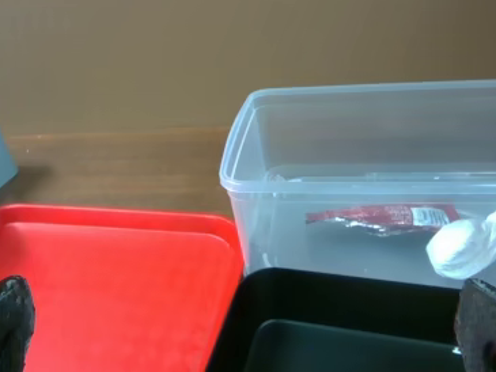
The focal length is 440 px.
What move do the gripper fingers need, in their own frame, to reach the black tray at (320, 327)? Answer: 5.1 centimetres right, 17.6 centimetres down and 15.1 centimetres forward
